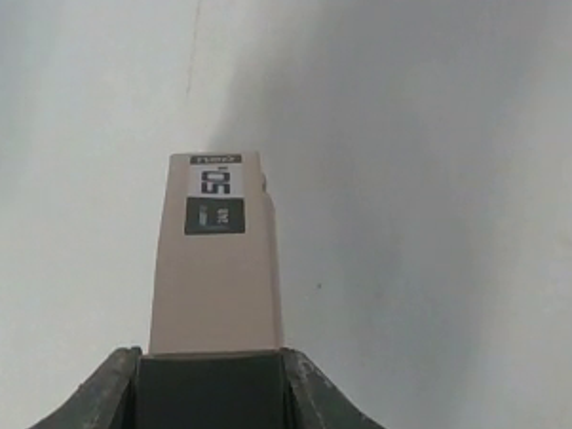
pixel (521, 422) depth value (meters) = 0.211
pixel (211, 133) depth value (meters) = 0.256
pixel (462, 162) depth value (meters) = 0.224
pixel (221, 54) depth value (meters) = 0.258
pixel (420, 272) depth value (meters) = 0.226
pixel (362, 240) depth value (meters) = 0.233
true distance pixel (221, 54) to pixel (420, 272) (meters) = 0.101
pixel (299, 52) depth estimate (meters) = 0.247
